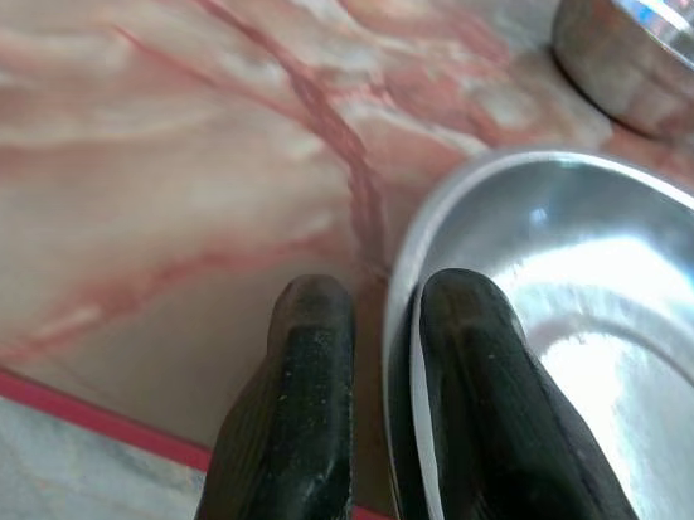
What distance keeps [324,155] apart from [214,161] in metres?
0.04

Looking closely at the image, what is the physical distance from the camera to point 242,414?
0.06 meters

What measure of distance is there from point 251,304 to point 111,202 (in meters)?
0.04

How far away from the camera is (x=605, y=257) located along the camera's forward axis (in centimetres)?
18.1

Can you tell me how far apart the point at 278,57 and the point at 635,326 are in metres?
0.16

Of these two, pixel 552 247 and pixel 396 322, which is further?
pixel 552 247

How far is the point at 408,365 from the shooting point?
0.331ft

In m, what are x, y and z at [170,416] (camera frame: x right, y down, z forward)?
(-0.036, 0.032, 0.104)

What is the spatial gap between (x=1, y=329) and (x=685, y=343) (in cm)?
20.3

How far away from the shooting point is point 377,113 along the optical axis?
194mm

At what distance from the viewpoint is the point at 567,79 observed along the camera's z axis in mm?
286

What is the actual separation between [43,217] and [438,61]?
0.18m

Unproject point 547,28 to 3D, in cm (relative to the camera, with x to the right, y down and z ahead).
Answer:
(12.6, -14.5, 32.1)

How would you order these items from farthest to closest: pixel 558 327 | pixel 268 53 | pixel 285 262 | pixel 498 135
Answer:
pixel 498 135, pixel 268 53, pixel 558 327, pixel 285 262

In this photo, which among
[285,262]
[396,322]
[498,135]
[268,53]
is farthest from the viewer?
[498,135]

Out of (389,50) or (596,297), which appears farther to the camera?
(389,50)

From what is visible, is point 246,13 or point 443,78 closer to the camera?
point 246,13

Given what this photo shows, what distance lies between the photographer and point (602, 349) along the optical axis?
0.17m

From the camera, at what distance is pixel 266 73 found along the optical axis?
0.18 m

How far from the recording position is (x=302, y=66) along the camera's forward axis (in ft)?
0.64

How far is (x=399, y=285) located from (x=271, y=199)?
2.02 inches

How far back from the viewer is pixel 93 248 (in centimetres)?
11.9

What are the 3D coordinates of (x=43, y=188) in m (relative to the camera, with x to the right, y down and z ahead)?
(-0.073, -0.017, 0.123)
